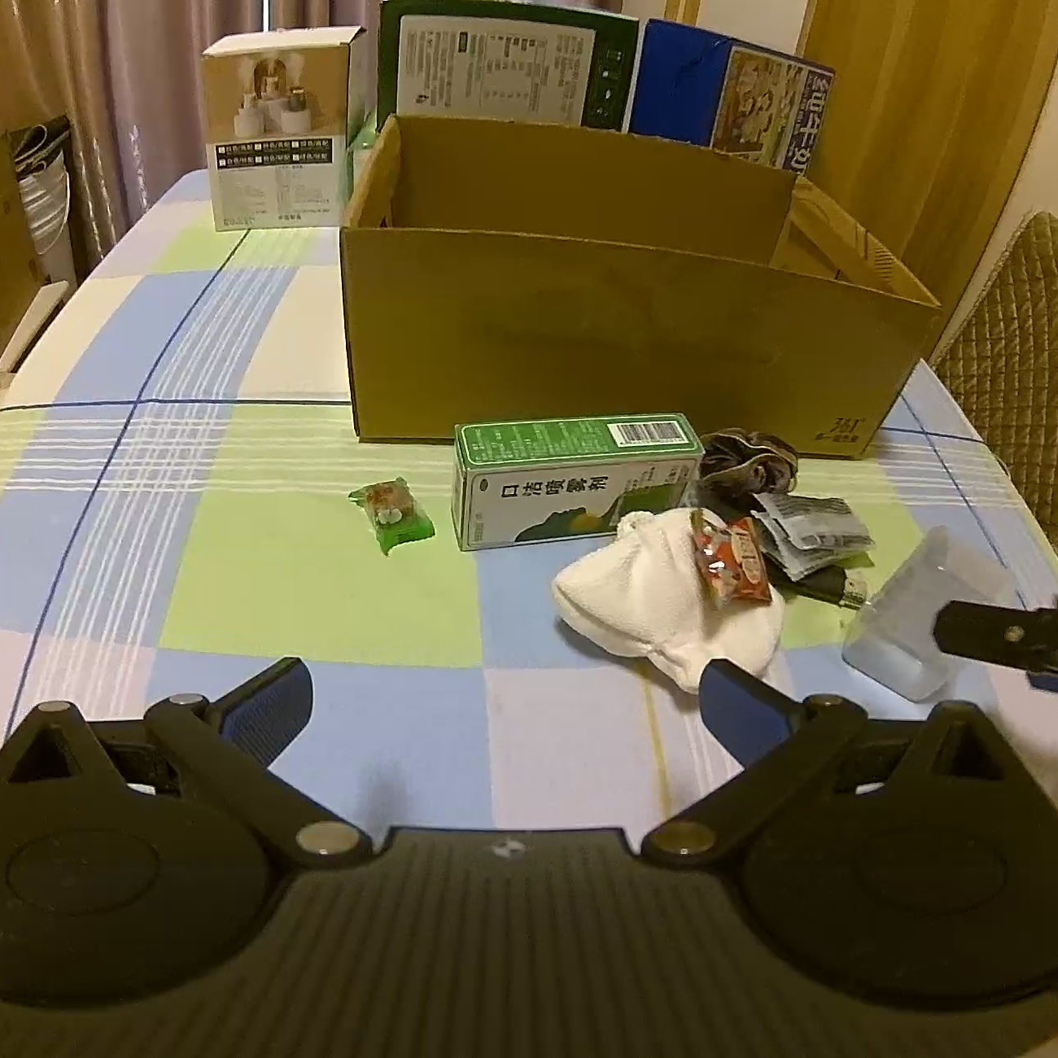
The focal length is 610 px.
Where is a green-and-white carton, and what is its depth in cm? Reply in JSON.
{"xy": [534, 479], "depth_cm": 26.6}
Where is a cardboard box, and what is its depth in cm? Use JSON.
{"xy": [525, 269], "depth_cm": 25.6}
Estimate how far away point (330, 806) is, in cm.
20.6
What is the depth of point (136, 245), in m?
0.470
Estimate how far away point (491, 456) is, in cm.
26.0
